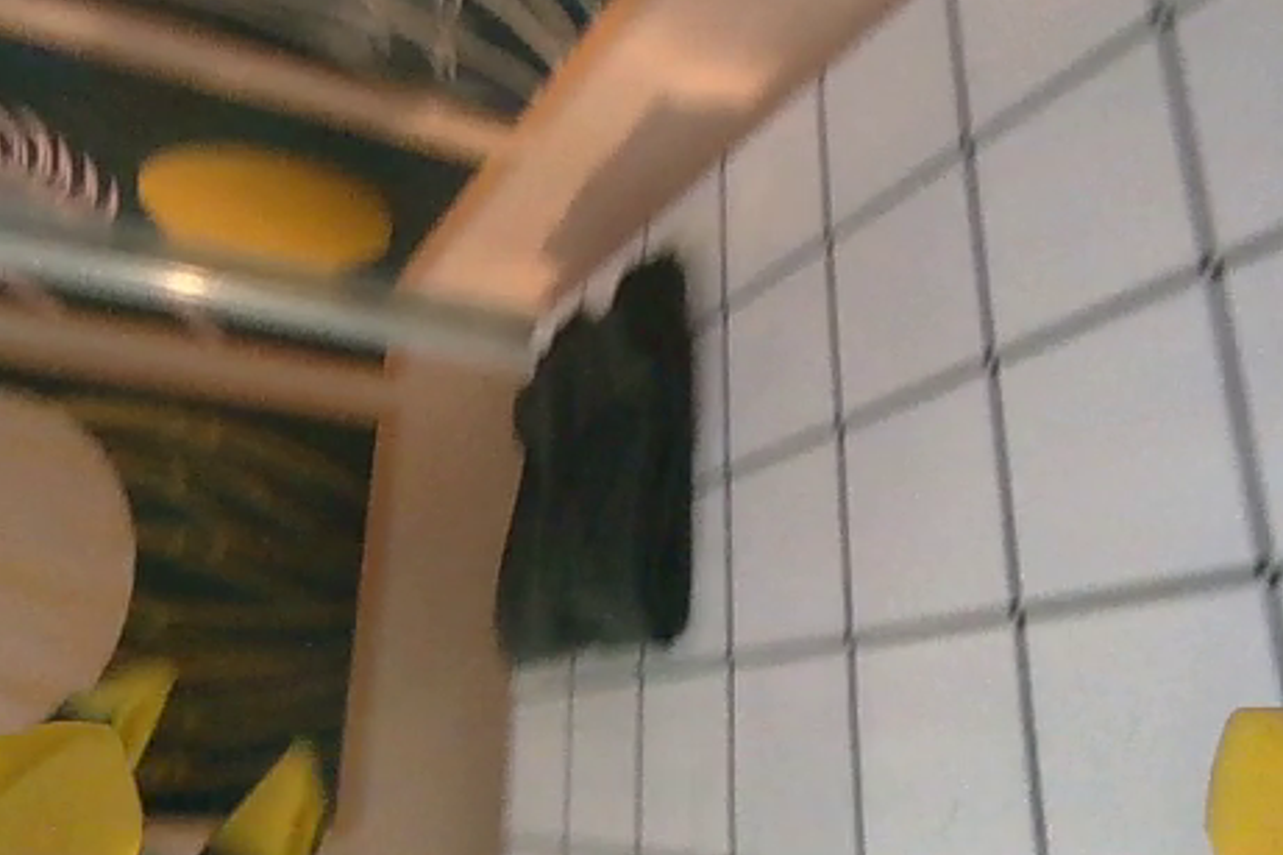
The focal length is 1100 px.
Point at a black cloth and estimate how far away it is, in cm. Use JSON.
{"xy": [594, 572], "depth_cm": 63.7}
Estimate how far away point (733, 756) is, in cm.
55.3
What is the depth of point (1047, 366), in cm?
41.5
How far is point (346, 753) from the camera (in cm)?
80.6
